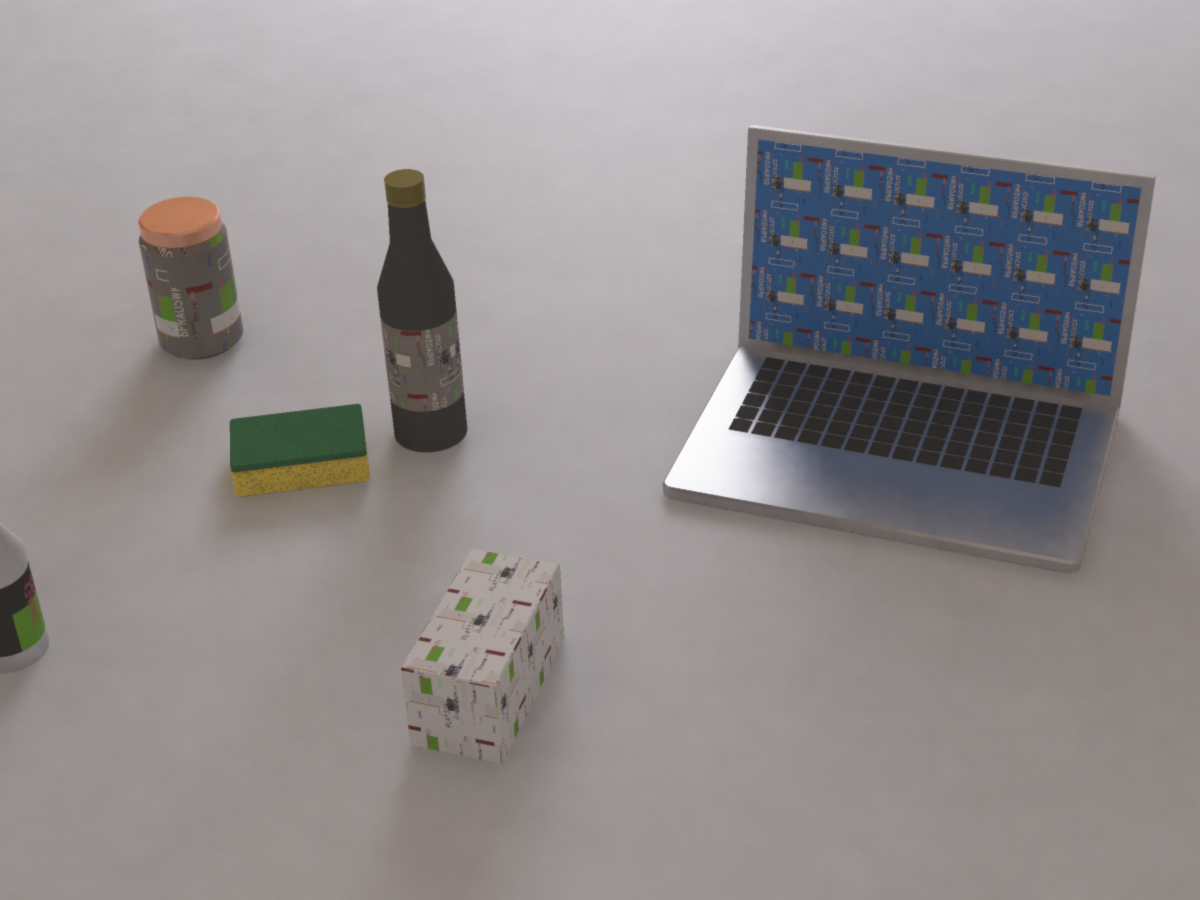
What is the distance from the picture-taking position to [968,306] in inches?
60.82

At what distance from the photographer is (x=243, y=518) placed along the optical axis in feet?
4.857

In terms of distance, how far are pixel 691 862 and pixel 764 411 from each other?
0.476m

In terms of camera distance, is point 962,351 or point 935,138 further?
point 935,138

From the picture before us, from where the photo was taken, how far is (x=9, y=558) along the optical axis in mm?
1302

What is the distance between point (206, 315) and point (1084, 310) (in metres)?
0.732

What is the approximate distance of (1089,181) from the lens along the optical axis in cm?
146.4

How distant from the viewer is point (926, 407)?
154.8 cm

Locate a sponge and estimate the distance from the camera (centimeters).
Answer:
(298, 450), 149.9 centimeters

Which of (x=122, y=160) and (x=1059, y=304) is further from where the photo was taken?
(x=122, y=160)

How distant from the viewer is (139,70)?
2.178 metres

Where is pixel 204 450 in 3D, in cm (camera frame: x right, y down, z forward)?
(-32.2, 0.0, 155.7)

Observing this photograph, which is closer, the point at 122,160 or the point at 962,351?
the point at 962,351

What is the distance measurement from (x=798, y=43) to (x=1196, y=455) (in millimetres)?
852

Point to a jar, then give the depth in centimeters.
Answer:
(190,277), 161.7 centimeters

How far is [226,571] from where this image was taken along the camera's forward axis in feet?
4.683

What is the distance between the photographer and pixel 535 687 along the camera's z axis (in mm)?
1299

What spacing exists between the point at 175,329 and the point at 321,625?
1.295 ft

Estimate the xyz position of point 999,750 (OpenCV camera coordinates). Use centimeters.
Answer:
(26.0, 19.5, 124.6)
